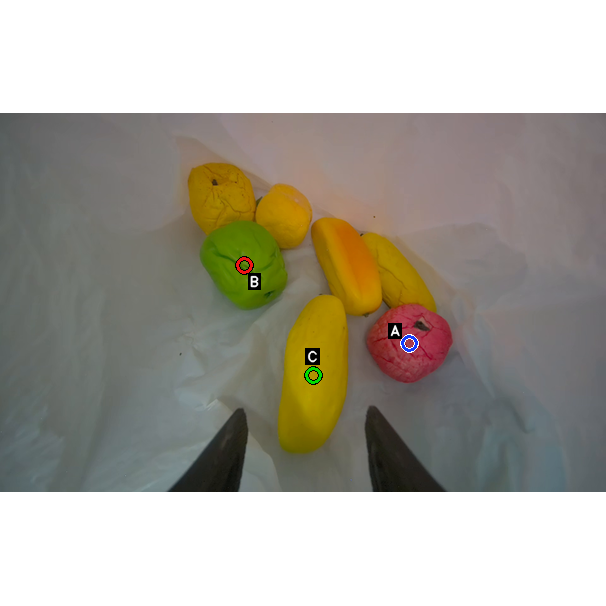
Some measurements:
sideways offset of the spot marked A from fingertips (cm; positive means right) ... +9.3
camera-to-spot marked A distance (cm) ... 18.5
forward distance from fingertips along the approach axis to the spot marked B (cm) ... 11.0
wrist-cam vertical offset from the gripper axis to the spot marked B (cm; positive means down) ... -2.9
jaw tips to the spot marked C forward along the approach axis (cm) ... 5.3
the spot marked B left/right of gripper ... left
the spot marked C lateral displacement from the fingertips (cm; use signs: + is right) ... +0.8
